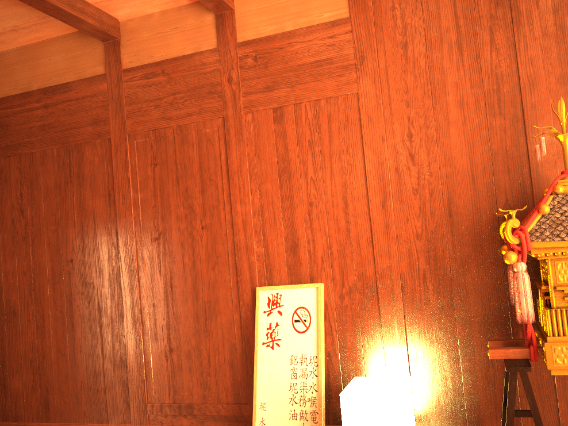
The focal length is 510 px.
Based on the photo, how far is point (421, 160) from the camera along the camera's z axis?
2591 mm

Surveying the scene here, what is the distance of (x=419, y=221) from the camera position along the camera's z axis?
2587mm

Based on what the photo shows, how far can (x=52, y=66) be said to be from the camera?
3.51m

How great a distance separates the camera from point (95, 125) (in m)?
3.36

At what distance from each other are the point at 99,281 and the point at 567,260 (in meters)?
2.68

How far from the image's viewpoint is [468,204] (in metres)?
2.50

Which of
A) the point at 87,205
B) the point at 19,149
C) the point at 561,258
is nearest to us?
the point at 561,258

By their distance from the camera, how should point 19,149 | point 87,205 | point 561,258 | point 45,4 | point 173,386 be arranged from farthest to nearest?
point 19,149 > point 87,205 > point 173,386 > point 45,4 > point 561,258

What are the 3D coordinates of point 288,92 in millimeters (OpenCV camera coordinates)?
(29, -676, 2868)

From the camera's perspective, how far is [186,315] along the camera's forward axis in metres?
3.08

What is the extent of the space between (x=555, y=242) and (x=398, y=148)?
100 centimetres

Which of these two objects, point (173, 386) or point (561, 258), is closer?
point (561, 258)

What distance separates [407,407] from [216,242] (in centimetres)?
141

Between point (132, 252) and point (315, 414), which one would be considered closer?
point (315, 414)

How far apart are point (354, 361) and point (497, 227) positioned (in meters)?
1.02

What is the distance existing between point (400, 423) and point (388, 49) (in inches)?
72.8

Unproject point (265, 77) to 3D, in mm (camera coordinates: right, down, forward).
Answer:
(-102, -773, 2925)

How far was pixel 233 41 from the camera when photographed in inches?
118

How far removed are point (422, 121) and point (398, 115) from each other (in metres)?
0.13

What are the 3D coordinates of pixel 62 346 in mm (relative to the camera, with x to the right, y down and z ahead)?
(-1438, 872, 3413)

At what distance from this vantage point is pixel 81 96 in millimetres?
3408

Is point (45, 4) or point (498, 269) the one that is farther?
point (45, 4)

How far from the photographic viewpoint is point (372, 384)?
2.36m
